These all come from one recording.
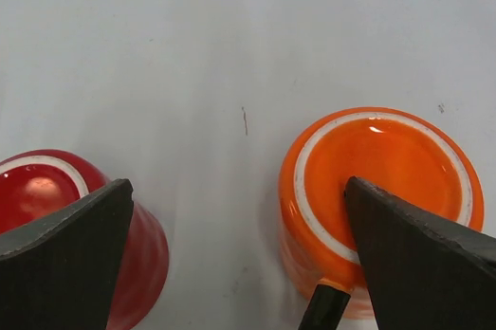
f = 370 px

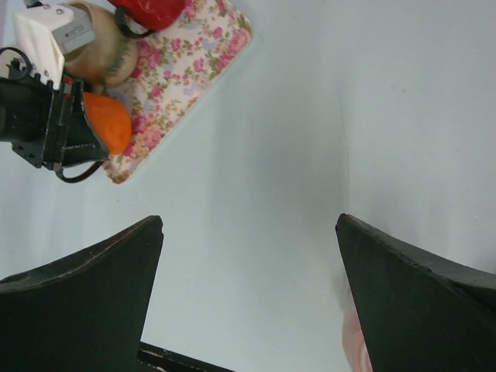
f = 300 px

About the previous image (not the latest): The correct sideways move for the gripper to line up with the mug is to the left.
